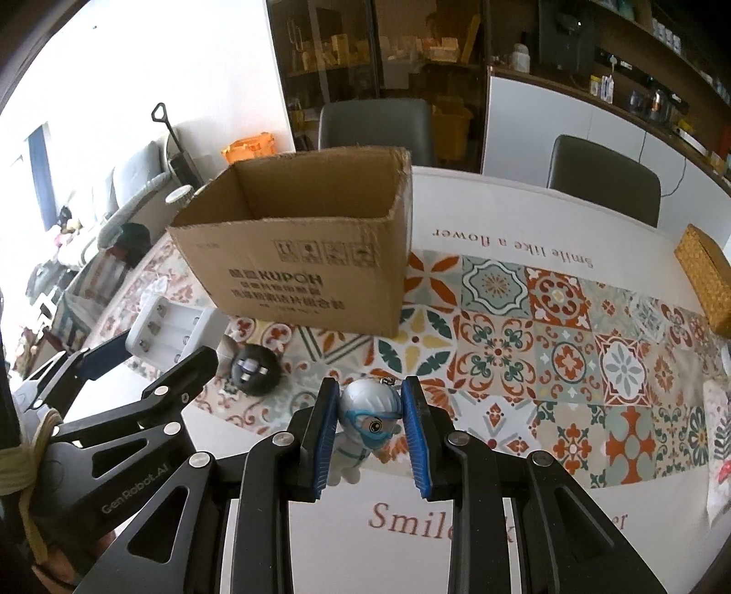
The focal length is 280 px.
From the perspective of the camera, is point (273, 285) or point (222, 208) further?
point (222, 208)

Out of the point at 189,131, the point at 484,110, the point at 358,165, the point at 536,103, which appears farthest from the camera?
the point at 189,131

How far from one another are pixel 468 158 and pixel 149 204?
199.7 cm

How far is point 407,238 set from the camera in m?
0.287

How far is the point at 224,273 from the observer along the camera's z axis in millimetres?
262

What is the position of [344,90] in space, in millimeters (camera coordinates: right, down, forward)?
(-105, -940, 902)

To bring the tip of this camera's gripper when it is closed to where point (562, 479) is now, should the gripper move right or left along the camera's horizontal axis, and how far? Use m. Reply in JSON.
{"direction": "right", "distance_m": 0.048}

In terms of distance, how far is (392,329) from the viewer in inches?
11.31

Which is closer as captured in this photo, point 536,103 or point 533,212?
point 533,212

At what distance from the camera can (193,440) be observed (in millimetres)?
239

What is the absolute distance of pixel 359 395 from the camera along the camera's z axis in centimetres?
10.1

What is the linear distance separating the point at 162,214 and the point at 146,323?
2.111 meters

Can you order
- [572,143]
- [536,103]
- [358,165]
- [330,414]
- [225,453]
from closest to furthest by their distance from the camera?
1. [330,414]
2. [225,453]
3. [358,165]
4. [572,143]
5. [536,103]

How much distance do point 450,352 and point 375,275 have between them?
0.122 meters

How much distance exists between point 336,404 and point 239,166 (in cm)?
34.3

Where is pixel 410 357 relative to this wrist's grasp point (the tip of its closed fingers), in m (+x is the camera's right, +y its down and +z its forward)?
(0.040, 0.007, 0.154)

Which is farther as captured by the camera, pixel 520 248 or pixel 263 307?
pixel 520 248

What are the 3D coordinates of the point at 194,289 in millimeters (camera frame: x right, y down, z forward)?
(-276, -39, 383)

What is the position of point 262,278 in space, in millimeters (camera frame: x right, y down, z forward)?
(-102, -35, 255)

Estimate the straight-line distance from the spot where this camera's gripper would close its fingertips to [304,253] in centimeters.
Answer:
13.3

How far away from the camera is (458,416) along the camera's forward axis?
0.240 meters

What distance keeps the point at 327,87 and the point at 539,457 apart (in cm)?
132.7

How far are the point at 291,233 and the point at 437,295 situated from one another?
0.638ft

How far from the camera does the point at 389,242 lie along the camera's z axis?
19.7 centimetres

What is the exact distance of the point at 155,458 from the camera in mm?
62

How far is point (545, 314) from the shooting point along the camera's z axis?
0.299m

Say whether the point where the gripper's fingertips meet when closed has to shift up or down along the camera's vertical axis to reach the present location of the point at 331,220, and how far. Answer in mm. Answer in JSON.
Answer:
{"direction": "up", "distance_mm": 102}
